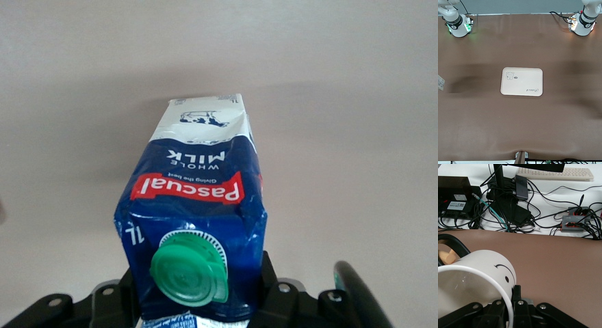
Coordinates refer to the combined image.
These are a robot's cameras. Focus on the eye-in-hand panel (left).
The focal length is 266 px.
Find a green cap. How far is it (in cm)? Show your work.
Location: (189, 274)
Endpoints: (150, 269), (226, 269)
Size in pixels = 226 - 150 = 76 px
Real size: about 3.2 cm
Depth = focal length * real size / size in pixels = 266 * 3.2 / 76 = 11.2 cm
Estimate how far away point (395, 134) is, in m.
0.434
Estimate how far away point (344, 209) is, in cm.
49.7
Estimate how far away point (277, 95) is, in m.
0.403
